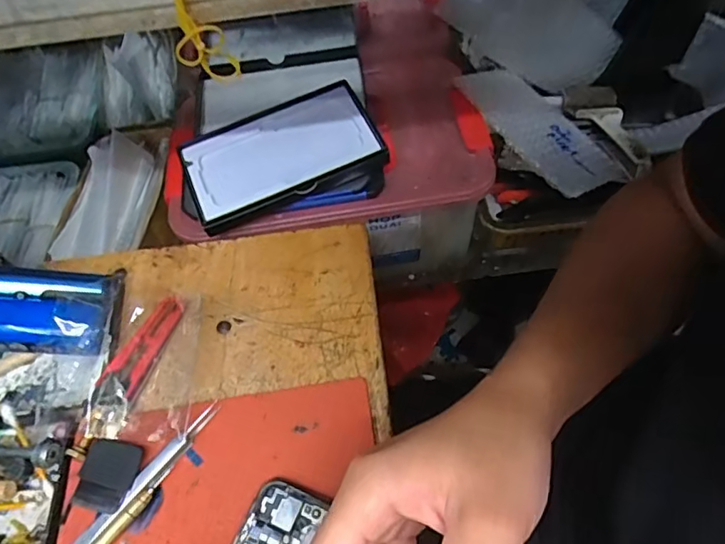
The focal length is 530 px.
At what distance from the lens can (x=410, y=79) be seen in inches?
23.32

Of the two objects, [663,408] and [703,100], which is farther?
[703,100]

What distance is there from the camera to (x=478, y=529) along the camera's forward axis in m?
0.21

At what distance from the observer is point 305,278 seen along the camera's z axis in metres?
0.42

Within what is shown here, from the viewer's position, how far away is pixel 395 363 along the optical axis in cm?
86.5

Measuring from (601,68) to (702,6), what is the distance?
0.346ft

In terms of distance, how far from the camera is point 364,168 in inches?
18.89

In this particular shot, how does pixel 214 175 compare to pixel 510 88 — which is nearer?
pixel 214 175

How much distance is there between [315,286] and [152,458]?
16.5 cm

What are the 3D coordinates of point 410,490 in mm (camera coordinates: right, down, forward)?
(20, 90, 221)

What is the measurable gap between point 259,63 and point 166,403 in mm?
374

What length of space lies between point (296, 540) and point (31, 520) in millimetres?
174

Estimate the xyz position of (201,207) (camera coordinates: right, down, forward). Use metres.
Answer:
(-0.142, -0.057, 0.471)

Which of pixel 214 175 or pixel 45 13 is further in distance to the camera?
pixel 214 175

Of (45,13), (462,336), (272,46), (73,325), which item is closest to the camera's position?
(45,13)

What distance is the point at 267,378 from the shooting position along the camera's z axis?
385 millimetres

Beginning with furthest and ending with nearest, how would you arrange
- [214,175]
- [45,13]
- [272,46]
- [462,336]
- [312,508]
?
[462,336] → [272,46] → [214,175] → [312,508] → [45,13]

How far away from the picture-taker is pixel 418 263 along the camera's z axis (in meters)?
0.61

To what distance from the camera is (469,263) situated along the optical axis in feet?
2.01

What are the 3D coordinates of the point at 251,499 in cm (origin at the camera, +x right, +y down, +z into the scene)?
(-7.0, 14.4, 33.8)

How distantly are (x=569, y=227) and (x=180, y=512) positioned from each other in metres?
0.45

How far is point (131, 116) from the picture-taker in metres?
0.65

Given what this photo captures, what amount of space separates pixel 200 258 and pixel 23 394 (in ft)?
0.53
